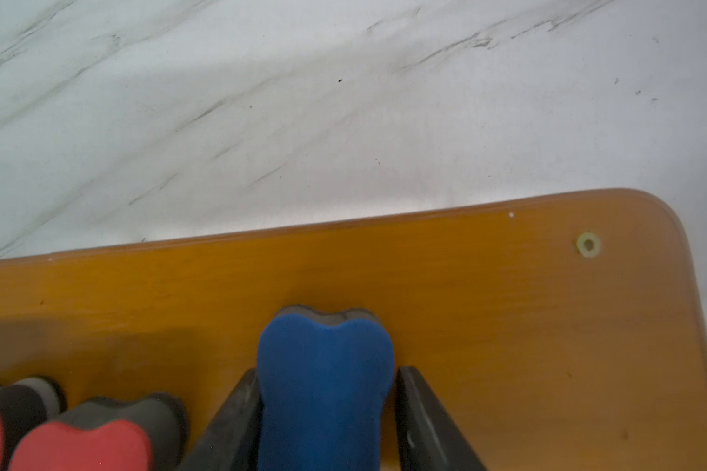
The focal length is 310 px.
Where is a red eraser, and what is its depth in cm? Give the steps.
Position in the image: (62, 455)
Edges: (14, 452), (150, 452)
Size in pixels = 150 − 14 = 136 px
Actual size ≈ 3.7 cm
Depth = focal length × actual size / size in pixels = 310 × 3.7 / 136 = 8.4 cm
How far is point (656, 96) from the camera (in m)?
0.256
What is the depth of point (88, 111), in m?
0.269
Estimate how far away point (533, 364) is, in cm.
10.0
